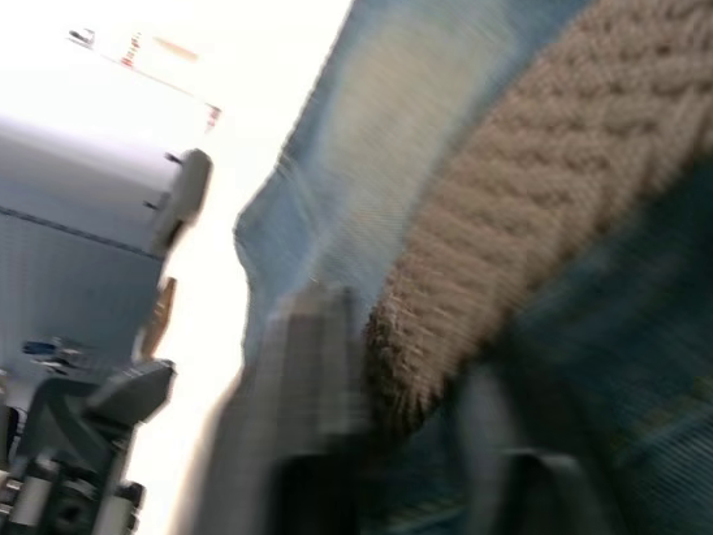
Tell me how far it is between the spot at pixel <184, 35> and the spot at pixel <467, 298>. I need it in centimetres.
77.4
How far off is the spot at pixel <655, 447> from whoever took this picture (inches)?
3.0
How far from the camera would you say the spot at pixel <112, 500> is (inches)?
9.3
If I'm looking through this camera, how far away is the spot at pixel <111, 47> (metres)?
0.740
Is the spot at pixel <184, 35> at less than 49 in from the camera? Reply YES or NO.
YES.
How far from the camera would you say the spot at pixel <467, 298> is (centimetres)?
6.6
